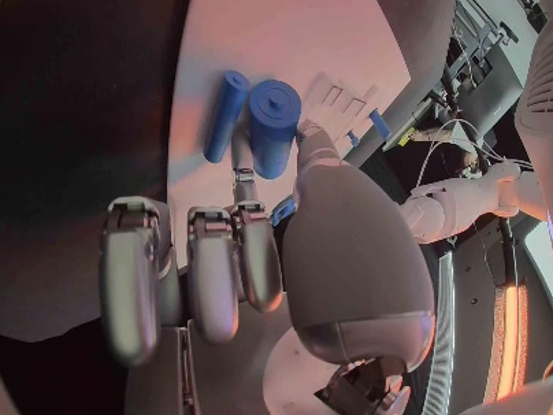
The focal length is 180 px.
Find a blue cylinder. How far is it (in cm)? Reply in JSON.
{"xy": [234, 89], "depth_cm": 8.6}
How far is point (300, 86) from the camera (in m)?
0.138
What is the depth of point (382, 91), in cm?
24.3
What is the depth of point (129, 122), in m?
0.075
